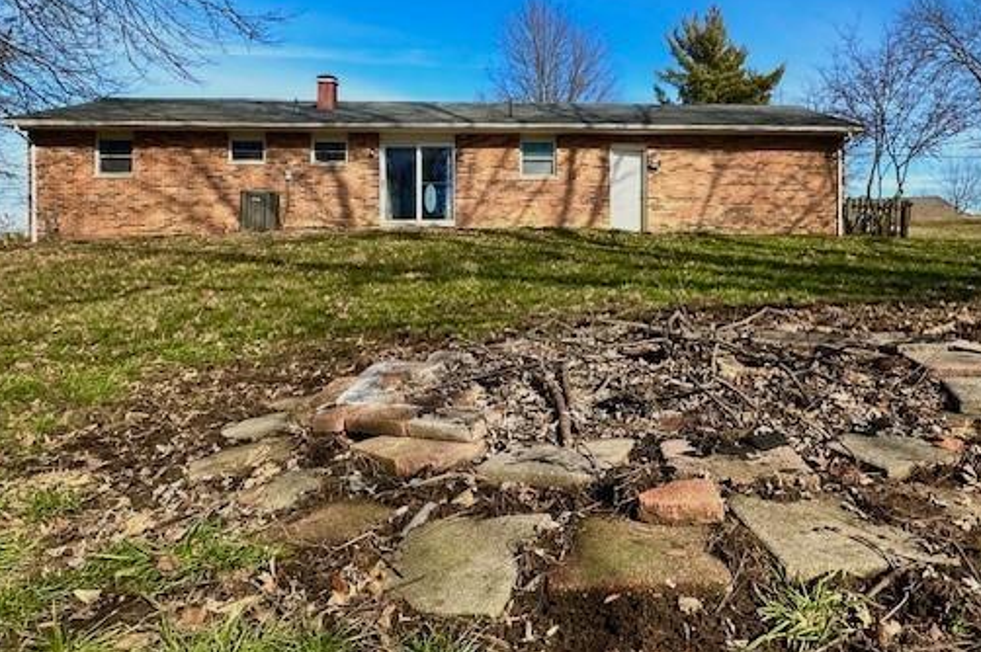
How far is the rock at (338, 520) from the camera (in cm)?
238.1
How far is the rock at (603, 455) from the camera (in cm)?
276.2
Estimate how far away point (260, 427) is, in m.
3.430
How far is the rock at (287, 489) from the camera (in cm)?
264.8
